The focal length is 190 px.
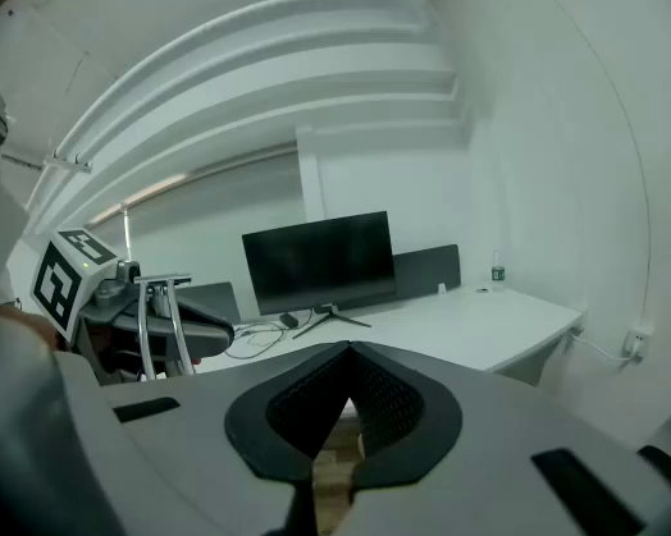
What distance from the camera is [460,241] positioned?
0.940 metres

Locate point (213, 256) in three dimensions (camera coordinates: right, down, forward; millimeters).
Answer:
(-822, -61, 1201)

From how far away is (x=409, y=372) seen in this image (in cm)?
7.2

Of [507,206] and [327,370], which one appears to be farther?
[507,206]

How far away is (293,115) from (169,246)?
1.268 meters

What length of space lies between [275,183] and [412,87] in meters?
1.026

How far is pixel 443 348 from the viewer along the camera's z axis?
0.536 meters

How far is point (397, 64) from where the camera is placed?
26.71 inches

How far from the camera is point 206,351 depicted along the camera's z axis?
0.152 meters

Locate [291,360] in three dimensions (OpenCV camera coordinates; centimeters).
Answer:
(-2.1, 4.4, 8.9)

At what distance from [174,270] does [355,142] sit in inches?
59.58

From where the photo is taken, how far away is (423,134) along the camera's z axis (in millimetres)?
856

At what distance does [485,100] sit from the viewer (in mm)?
619

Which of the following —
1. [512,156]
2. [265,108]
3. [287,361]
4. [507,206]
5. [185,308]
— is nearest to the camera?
[287,361]

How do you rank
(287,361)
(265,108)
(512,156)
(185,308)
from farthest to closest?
(265,108)
(512,156)
(185,308)
(287,361)

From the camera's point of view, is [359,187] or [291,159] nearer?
[359,187]

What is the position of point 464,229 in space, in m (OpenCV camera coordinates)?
(0.713, -0.200, 0.928)

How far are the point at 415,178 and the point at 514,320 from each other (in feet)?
2.620

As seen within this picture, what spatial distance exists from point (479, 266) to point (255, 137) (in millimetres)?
1499

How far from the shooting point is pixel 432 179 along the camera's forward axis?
2.940 feet

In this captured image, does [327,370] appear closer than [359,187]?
Yes

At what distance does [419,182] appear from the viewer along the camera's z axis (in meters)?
0.902

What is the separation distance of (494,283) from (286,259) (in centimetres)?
96.0
